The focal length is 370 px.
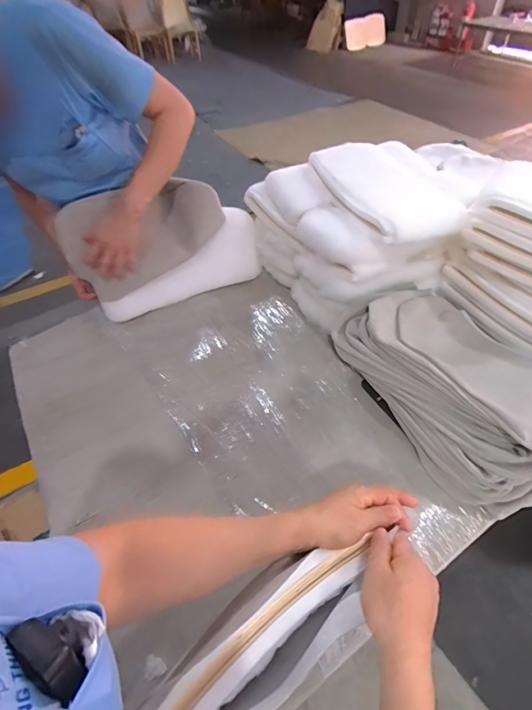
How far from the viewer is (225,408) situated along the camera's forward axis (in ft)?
2.786

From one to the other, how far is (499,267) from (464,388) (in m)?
0.328

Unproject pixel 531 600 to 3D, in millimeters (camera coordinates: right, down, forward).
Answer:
(864, 800, 1207)

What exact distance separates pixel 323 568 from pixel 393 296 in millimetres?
598

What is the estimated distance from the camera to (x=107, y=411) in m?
0.850

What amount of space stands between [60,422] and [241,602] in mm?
609

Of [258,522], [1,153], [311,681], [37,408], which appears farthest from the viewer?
[37,408]

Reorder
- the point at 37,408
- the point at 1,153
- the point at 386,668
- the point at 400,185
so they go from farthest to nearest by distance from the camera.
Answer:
1. the point at 400,185
2. the point at 37,408
3. the point at 1,153
4. the point at 386,668

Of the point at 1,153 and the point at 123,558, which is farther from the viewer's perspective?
the point at 1,153

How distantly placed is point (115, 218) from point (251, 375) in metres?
0.479

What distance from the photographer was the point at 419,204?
100.4 centimetres

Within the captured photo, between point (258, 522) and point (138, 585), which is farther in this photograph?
point (258, 522)

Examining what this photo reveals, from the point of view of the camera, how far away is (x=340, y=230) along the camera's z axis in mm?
844

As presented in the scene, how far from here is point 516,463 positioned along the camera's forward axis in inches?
25.44

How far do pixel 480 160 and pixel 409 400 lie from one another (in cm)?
108.4

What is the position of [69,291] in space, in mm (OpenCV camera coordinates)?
(-1222, -397, 2309)

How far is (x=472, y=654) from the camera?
45.42 inches

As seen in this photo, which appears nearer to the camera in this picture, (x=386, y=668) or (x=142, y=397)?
(x=386, y=668)

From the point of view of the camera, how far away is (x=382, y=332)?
30.77 inches

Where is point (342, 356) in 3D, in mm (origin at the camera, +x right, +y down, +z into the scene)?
(177, 3, 854)

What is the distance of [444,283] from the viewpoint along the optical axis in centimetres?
97.3

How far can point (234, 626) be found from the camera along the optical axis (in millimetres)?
402

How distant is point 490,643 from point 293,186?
1.520 metres
